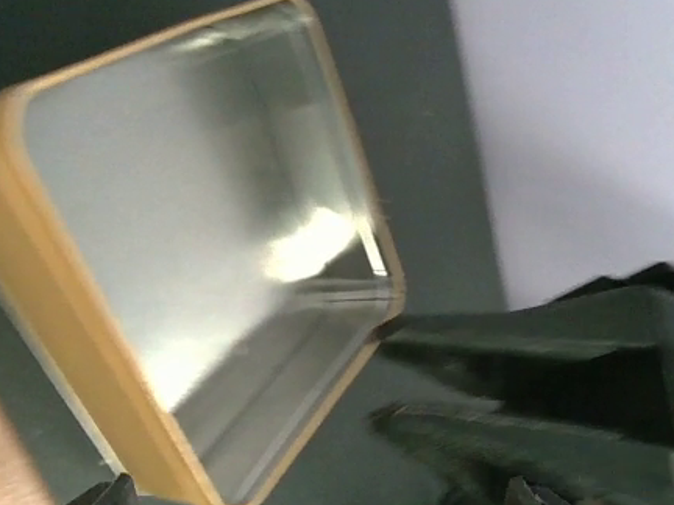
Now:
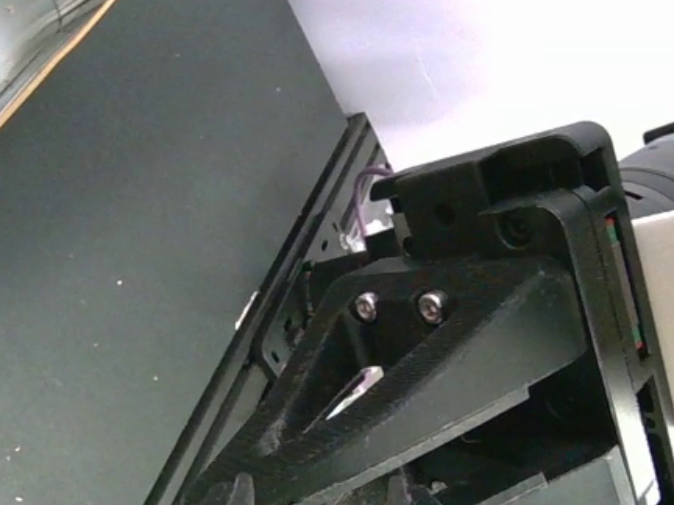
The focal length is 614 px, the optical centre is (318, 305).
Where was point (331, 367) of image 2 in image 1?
moved
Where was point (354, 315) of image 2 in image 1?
moved
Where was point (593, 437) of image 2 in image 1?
moved
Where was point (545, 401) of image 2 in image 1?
moved
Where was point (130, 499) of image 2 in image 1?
out of view
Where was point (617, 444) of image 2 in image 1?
moved
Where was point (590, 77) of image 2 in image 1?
out of view
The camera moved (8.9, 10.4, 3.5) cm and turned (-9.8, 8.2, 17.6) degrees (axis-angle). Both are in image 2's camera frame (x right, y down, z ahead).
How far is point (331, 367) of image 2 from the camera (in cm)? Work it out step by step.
Same point in image 1: it moved, so can't triangulate
Estimated depth ≈ 14.1 cm
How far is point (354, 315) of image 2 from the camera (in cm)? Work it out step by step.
Same point in image 1: it moved, so can't triangulate
Estimated depth ≈ 14.8 cm
